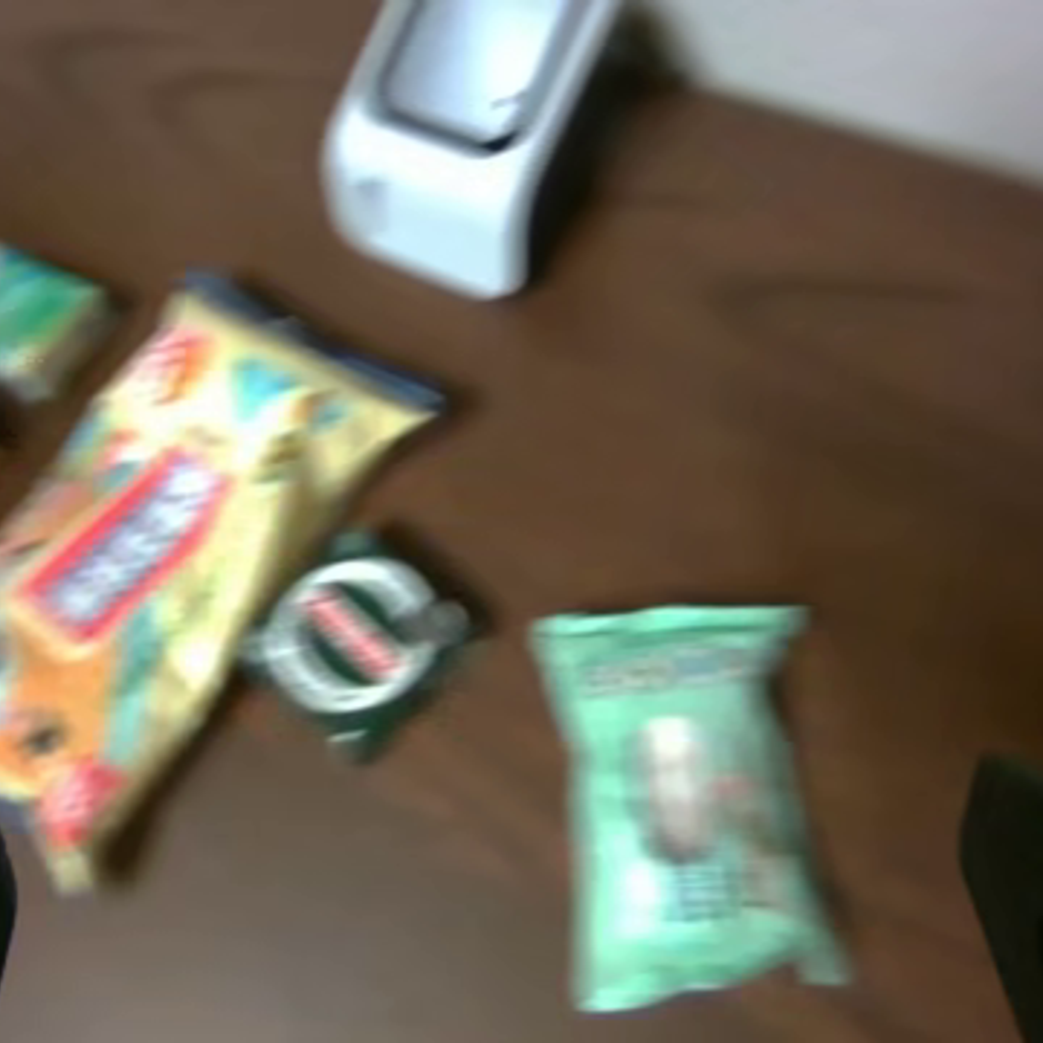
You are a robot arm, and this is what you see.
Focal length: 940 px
<question>If the small dark green packet at <357, 638> were knocked directly away from the small teal-green packet at <699, 914>, would it slide toward the right or left edge of the picture?</question>
<answer>Left.</answer>
<question>Reading the image from its top edge downward, does the small teal-green packet at <699, 914> come after the small dark green packet at <357, 638>?</question>
<answer>Yes.</answer>
